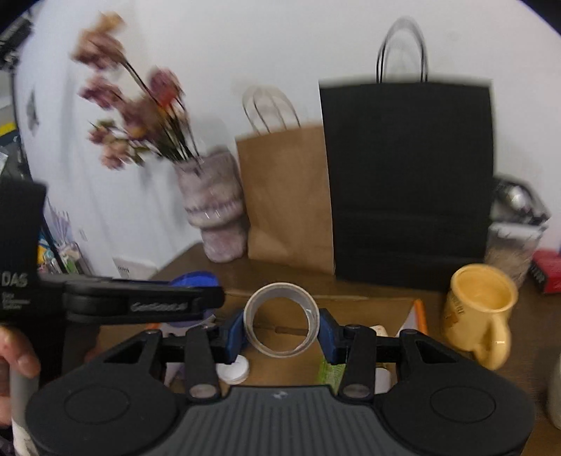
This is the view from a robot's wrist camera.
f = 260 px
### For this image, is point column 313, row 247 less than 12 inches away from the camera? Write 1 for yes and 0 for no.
0

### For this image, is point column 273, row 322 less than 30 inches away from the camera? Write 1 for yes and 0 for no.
1

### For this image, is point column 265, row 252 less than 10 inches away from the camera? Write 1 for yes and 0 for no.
0

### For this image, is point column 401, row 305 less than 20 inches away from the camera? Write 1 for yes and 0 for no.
1

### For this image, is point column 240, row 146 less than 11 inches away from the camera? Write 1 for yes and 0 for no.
0

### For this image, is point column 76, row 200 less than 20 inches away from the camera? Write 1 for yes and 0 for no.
0

